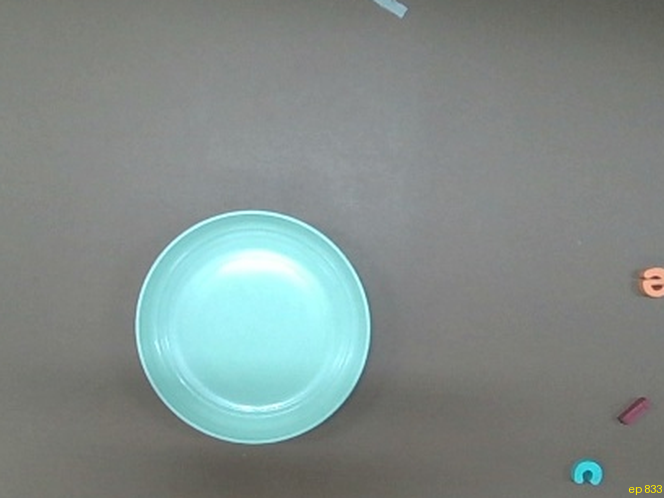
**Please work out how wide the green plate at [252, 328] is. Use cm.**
My estimate is 19.7 centimeters.

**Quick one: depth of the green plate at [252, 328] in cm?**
Looks like 54.7 centimeters.

